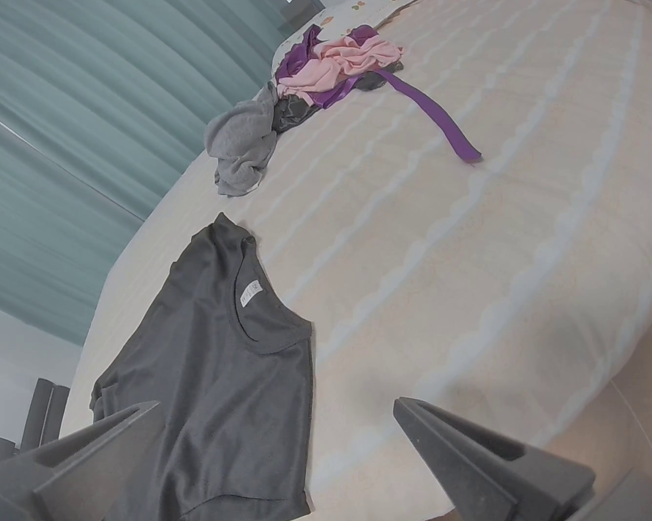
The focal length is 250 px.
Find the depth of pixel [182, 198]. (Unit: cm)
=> Roughly 79.0 cm.
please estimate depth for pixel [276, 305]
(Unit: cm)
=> Roughly 25.0 cm.
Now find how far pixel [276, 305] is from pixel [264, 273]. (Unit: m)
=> They're about 0.057 m apart.
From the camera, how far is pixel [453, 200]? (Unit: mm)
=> Looks like 204 mm.
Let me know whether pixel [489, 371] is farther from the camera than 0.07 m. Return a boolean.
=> True
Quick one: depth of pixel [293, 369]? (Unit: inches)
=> Estimated at 7.7 in.
